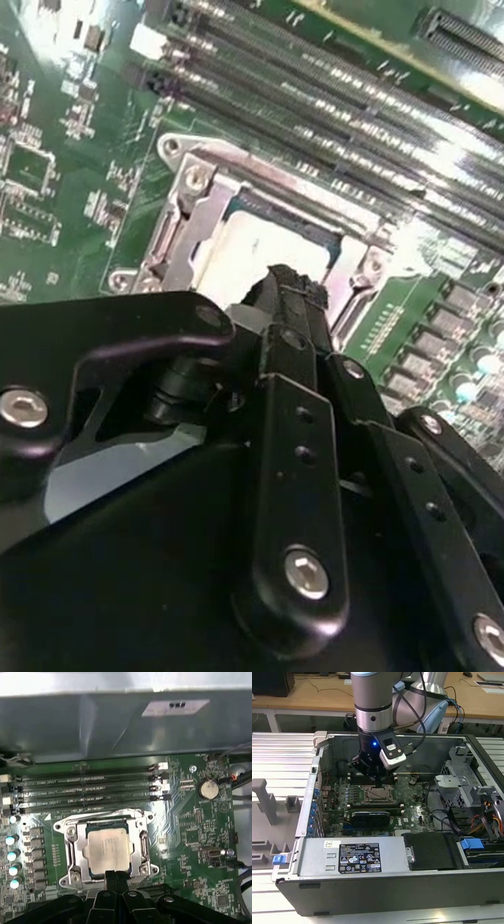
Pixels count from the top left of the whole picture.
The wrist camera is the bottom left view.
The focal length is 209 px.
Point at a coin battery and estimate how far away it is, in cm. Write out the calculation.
Position in the image: (207, 788)
Endpoints: (196, 789), (219, 789)
Size in the image = 219 - 196 = 23 px
Real size: about 2.4 cm
Distance from the camera = focal length * real size / size in the image = 209 * 2.4 / 23 = 21.8 cm
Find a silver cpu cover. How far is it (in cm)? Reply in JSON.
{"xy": [73, 850], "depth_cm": 20.3}
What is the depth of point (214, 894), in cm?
22.5
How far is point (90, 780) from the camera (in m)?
0.208
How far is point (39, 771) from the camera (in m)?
0.203
